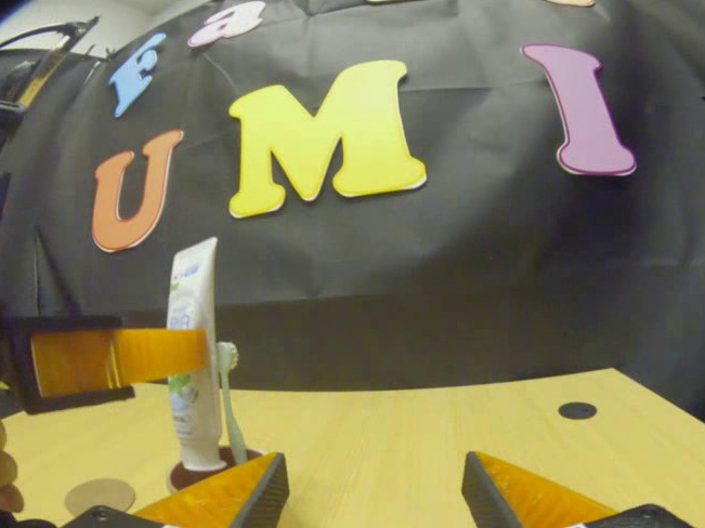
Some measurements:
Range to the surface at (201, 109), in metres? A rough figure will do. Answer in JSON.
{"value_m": 0.68}
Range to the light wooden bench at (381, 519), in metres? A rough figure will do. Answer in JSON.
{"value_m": 0.22}
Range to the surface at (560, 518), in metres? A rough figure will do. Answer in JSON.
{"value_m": 0.06}
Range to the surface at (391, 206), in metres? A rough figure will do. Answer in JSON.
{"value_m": 0.54}
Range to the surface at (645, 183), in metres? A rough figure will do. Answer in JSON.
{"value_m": 0.40}
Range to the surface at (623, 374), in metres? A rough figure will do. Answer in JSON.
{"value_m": 0.41}
